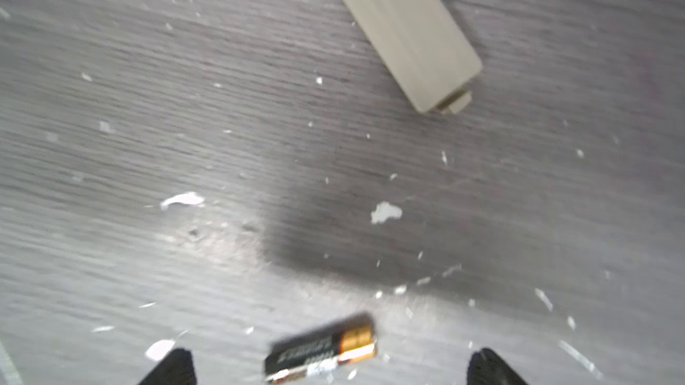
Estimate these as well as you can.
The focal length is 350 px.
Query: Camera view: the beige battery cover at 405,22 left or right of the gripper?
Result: Should be right.
